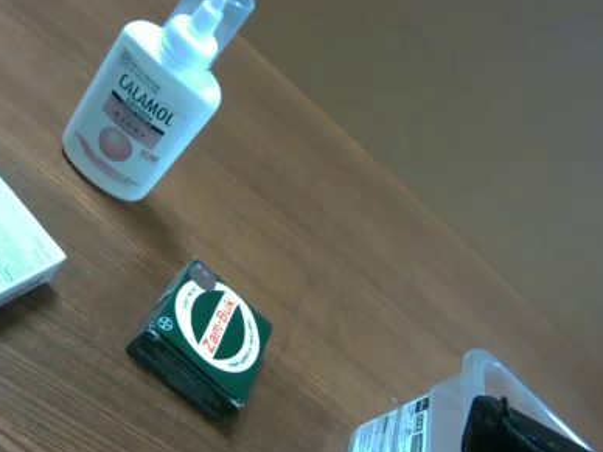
The camera is separated from the point at (x=243, y=38) by 58.6 centimeters.
Looking at the point at (x=140, y=193) and the point at (x=482, y=59), the camera sits closer to the point at (x=140, y=193).
From where the picture was taken, the point at (x=596, y=412) is about 65.0 centimeters away.
From the camera's viewpoint, the closer of the point at (x=257, y=58) and the point at (x=28, y=406) is the point at (x=28, y=406).
A straight line from the point at (x=482, y=59) to the point at (x=583, y=230) would be 24.9 centimeters long.
The point at (x=583, y=230) lies at roughly 65.7 centimeters from the camera.
